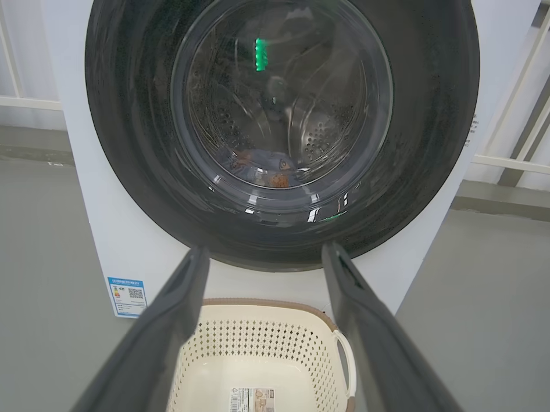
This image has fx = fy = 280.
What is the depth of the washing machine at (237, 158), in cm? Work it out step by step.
Real span ~ 58.7 cm
Endpoints: (74, 158), (470, 158)
Span in pixels = 470 - 74 = 396 px
Depth = focal length * real span / span in pixels = 280 * 58.7 / 396 = 41.5 cm
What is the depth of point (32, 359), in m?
0.484
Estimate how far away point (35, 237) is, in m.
0.736
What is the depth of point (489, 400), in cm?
51.9
